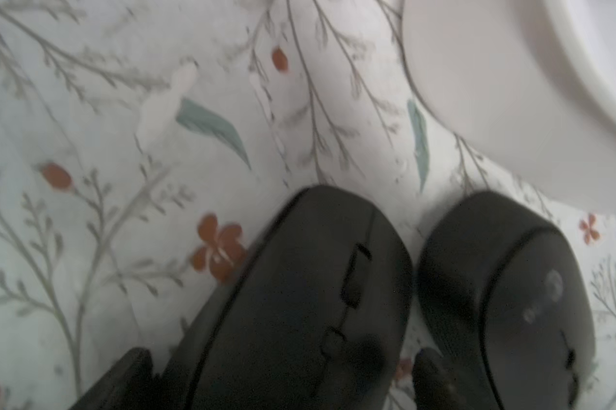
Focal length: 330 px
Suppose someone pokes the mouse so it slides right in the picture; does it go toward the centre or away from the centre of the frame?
away from the centre

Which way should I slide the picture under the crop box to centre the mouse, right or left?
left

